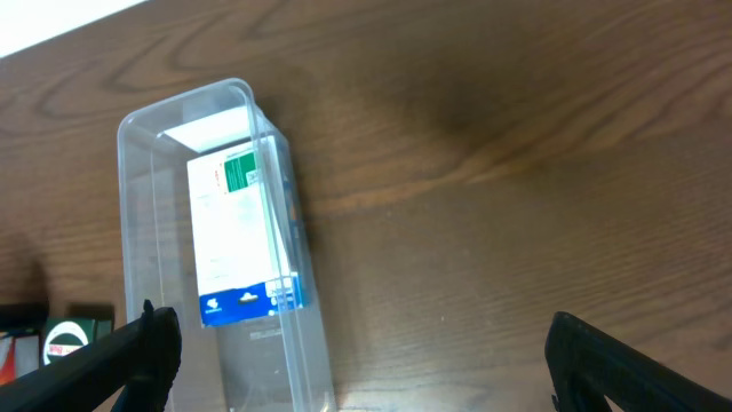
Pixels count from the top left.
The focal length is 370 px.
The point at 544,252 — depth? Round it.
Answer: 32 centimeters
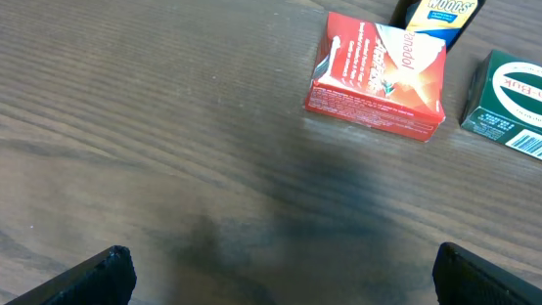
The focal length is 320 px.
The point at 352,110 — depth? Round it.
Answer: 21 centimeters
